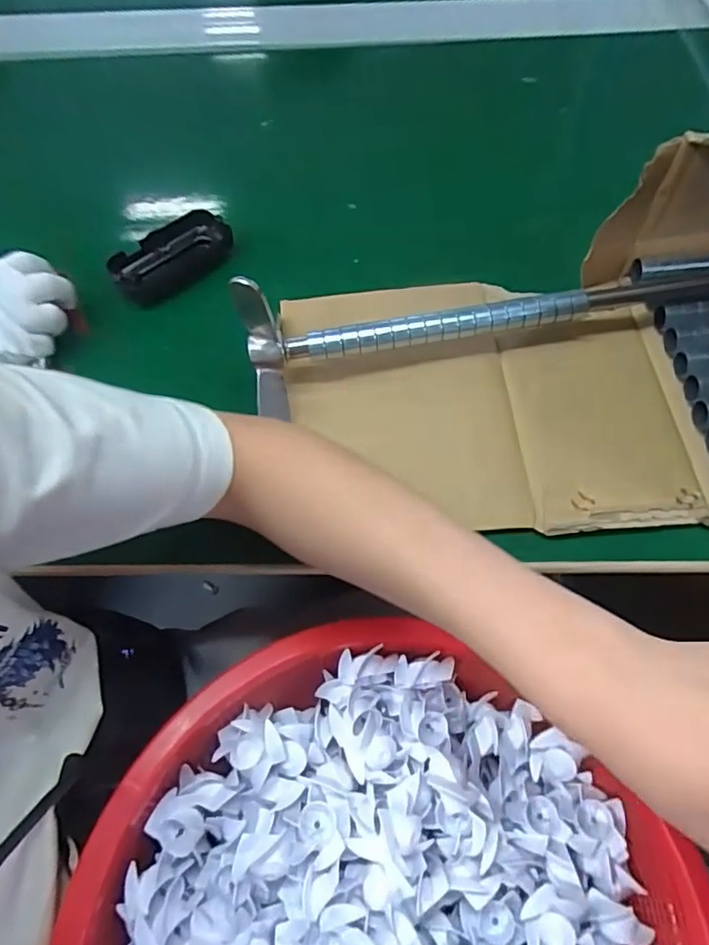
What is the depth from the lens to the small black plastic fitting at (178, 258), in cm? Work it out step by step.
Edge pixels: (120, 292), (229, 225)
Real span across the view ≈ 11.7 cm
Span in pixels = √((229 - 120)² + (292 - 225)²) = 128 px
Focal length ≈ 580 px
Distance = focal length × real span / span in pixels = 580 × 11.7 / 128 = 53.0 cm
